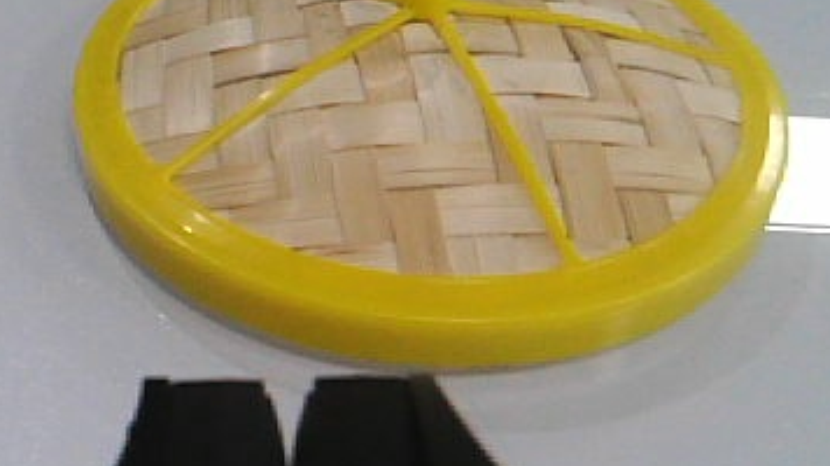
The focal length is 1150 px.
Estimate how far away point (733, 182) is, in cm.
32.3
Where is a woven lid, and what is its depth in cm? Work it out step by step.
Pixel: (441, 140)
Edges: (82, 140), (782, 140)
Size in pixels = 782 - 82 = 700 px
True size ≈ 20.6 cm
Depth = focal length × true size / size in pixels = 1150 × 20.6 / 700 = 33.8 cm
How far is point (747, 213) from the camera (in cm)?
31.6
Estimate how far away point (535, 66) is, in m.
0.340
